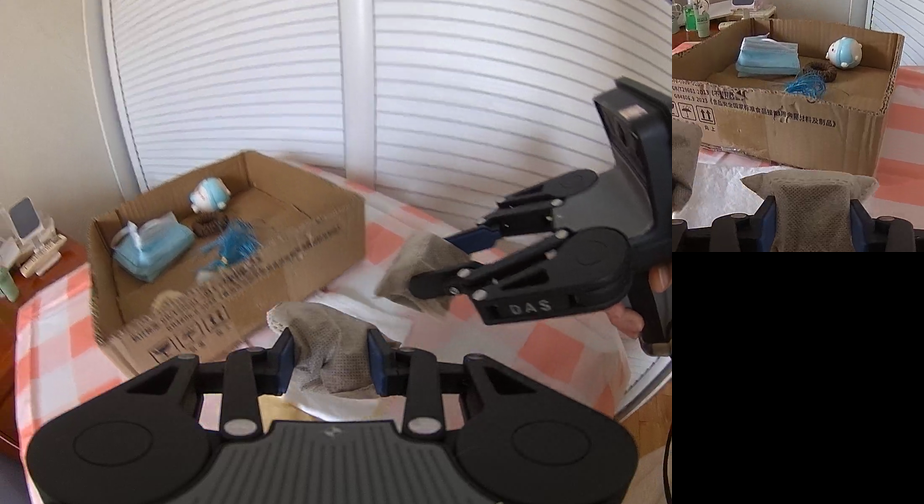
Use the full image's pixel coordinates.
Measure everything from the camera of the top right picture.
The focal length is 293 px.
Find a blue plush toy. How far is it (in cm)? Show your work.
Location: (845, 53)
Edge pixels: (832, 43), (859, 63)
Span in pixels = √((859 - 832)² + (63 - 43)²) = 34 px
Real span ≈ 4.9 cm
Depth = focal length × real span / span in pixels = 293 × 4.9 / 34 = 42.2 cm
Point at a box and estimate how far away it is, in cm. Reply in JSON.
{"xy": [765, 119], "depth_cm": 24.8}
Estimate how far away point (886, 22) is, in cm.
82.1
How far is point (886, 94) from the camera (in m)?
0.24
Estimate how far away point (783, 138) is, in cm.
25.4
